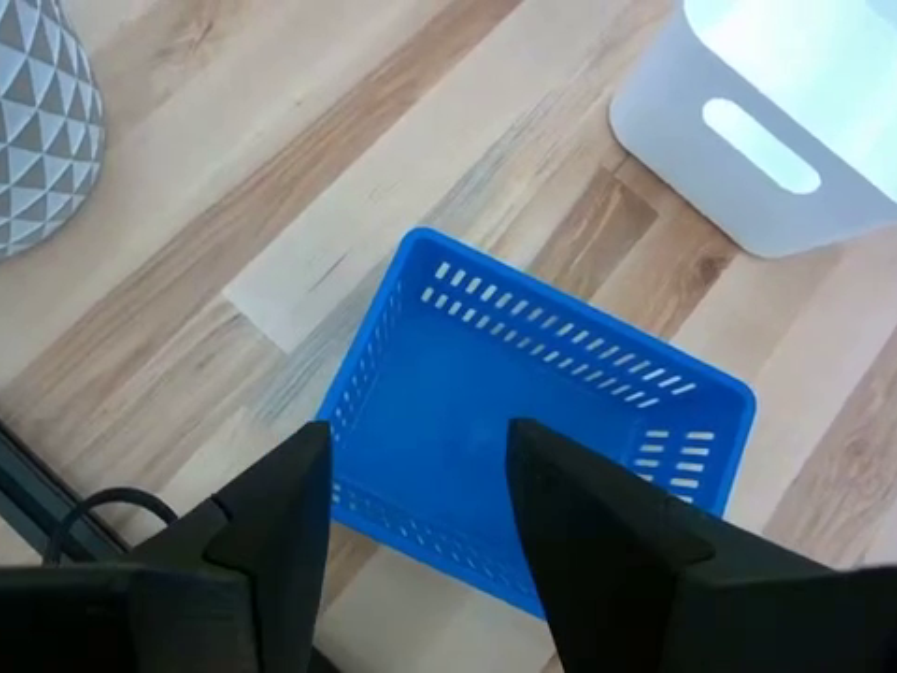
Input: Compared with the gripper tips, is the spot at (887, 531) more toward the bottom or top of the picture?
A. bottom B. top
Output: A.
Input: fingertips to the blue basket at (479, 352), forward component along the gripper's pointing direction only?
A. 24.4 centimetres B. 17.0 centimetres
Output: B.
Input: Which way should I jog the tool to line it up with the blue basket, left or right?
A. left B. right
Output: B.
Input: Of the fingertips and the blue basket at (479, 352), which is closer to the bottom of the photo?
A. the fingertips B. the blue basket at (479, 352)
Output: A.
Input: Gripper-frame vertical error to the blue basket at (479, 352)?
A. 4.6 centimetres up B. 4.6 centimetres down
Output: B.
